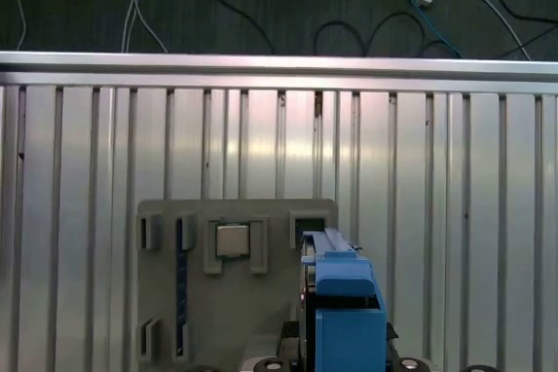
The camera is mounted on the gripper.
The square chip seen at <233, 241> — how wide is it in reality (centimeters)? 3.3 centimeters, roughly.
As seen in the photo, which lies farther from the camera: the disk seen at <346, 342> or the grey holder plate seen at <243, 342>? The grey holder plate is further.
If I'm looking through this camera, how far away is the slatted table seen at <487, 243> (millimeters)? 414 millimeters from the camera.
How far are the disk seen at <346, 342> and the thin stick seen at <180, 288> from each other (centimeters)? Around 31.4 centimeters, point to point.
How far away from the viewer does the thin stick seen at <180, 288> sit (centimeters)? Roughly 39.1 centimeters.
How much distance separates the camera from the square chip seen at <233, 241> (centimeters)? It's roughly 39.5 centimeters from the lens.
